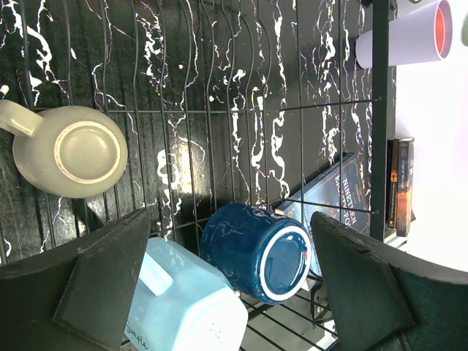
Query: Reading the scene left to right like a line of text, which comes first, the book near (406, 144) or the navy cup?
Result: the navy cup
Query: Suppose a tracker confused the two and placed the book at the navy cup's location. In the image, is its error toward the left or right?
Result: left
Query: Flicking between left and right images of a stereo camera here, which would appear to jump less: the navy cup or the book?
Result: the book
Query: A robot reported the book as the more distant object compared with the beige handled mug. Was that report accurate?
Result: yes
